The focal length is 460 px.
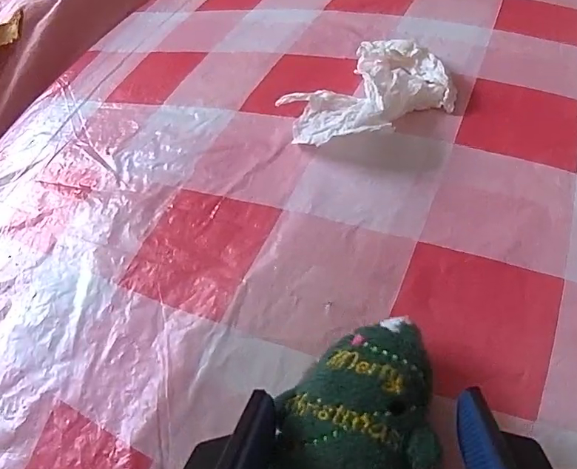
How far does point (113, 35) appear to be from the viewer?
1.112ft

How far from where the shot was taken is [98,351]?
0.169 metres

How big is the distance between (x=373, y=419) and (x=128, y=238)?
0.464 feet

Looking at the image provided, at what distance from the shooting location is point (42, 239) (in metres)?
0.217

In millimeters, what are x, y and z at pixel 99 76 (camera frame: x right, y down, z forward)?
(-143, -118, 304)

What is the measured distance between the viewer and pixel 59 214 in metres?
0.224

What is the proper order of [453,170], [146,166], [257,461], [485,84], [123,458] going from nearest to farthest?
[257,461] < [123,458] < [453,170] < [485,84] < [146,166]

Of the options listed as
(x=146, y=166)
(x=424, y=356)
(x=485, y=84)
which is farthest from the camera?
(x=146, y=166)

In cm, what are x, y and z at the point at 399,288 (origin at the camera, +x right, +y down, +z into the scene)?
(3.8, 1.8, 15.2)

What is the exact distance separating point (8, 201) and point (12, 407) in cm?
13.7

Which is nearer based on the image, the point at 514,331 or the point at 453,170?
the point at 514,331

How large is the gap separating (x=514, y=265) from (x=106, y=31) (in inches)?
14.74

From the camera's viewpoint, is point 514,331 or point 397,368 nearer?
point 397,368

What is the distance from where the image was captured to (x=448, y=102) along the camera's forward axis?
19.5cm

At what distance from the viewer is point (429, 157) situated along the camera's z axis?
18.4 centimetres

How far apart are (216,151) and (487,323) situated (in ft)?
0.481

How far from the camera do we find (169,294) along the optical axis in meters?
0.175

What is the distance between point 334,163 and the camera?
0.194m

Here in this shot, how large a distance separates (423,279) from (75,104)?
26.6 cm

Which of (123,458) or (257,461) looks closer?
(257,461)

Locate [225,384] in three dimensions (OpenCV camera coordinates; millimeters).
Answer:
(-22, 50, 147)

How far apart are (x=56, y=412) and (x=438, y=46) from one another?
258mm

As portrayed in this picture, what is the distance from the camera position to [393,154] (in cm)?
18.9
